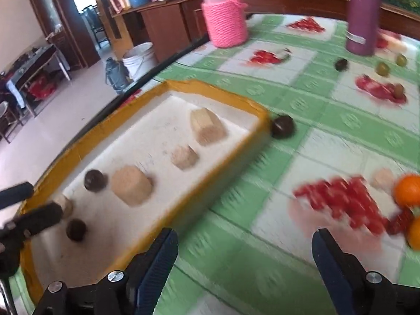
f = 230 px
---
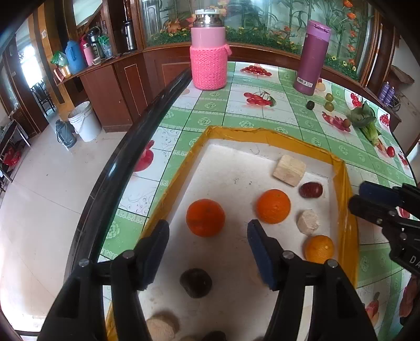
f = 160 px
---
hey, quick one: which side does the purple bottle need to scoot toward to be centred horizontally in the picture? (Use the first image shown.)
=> Left.
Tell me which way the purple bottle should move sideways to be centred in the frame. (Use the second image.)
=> Left.
